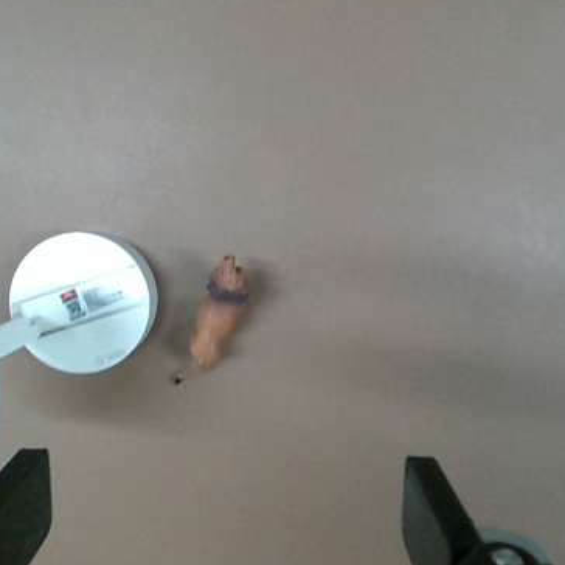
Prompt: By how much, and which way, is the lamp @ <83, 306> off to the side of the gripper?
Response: Left: 144 mm.

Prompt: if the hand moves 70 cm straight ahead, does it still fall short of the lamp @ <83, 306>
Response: No.

